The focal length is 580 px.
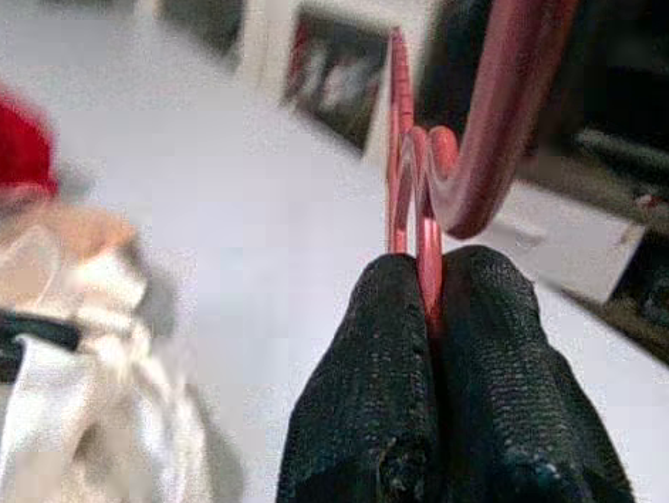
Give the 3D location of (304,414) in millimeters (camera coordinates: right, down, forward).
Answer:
(-3, 18, 66)

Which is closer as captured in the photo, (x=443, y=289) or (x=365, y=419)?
(x=365, y=419)

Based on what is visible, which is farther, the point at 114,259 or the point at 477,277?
the point at 114,259

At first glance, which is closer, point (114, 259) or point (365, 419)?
point (365, 419)

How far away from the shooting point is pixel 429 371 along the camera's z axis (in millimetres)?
66

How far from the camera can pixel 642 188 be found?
1109mm

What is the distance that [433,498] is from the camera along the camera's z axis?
5.9cm

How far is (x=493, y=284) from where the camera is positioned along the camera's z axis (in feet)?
0.252

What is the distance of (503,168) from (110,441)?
0.273 m

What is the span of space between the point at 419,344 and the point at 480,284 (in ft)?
0.048

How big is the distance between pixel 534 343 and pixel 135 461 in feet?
0.855

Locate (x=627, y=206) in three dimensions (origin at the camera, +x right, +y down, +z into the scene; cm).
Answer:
(55.8, -8.5, 104.3)

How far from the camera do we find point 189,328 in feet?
1.356

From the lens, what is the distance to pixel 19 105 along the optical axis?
1.668 ft

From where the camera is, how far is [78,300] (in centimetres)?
37.0

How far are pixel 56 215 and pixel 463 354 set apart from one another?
408mm

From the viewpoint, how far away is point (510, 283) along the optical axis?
0.256ft
